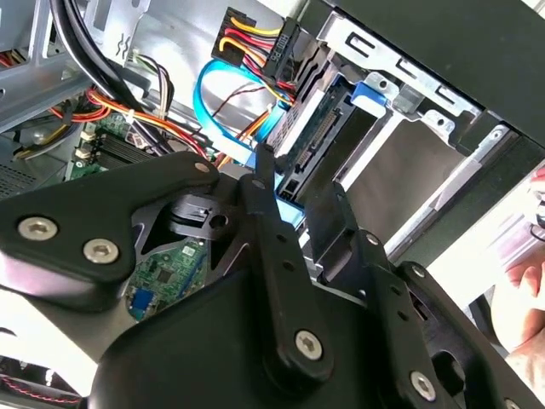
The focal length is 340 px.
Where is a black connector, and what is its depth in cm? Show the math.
Location: (278, 59)
Edges: (271, 79), (297, 23)
Size in the image = sqrt((297 - 271)^2 + (79 - 23)^2) = 62 px
Real size ≈ 2.3 cm
Depth = focal length * real size / size in the image = 340 * 2.3 / 62 = 12.6 cm
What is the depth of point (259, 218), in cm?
9.8
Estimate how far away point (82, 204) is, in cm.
7.4
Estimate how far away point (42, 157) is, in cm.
33.7
